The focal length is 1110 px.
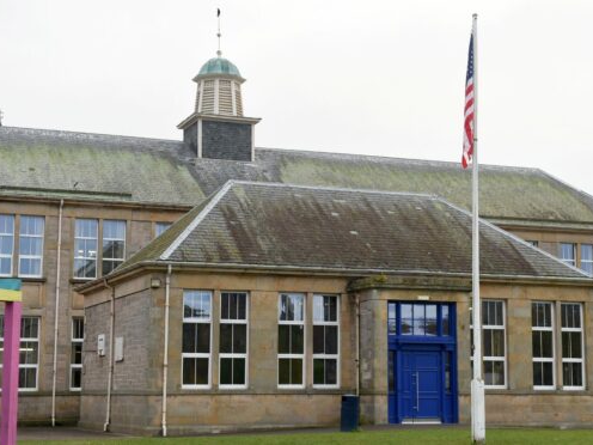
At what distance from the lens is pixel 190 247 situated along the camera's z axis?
109 feet

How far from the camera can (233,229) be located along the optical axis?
35.0 meters

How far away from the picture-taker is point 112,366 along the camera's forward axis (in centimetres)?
3521

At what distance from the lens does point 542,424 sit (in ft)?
115

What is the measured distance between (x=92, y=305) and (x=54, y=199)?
303 inches

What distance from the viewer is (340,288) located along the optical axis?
1350 inches

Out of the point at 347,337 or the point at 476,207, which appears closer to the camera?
the point at 476,207

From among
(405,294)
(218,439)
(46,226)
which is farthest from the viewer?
(46,226)

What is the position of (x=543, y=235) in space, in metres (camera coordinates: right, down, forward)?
(11.74, 0.60, 52.48)

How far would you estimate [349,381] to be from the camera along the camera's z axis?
33819 mm

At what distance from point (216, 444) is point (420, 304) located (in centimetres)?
1110

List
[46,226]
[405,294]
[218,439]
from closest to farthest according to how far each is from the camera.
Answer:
[218,439] → [405,294] → [46,226]

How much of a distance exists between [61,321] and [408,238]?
1564cm

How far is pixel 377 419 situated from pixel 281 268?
532cm

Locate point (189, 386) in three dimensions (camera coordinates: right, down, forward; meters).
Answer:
(-3.10, 4.76, 32.13)

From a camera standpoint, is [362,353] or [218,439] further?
[362,353]

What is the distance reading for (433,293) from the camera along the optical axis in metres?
33.2

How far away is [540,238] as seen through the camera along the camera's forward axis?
52.4 meters

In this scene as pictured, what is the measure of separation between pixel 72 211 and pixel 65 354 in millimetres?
5802

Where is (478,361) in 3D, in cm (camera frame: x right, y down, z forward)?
(416, 318, 2518)

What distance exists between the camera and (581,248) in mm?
53591

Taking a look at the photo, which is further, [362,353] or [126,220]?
[126,220]

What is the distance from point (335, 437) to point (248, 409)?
7.06m
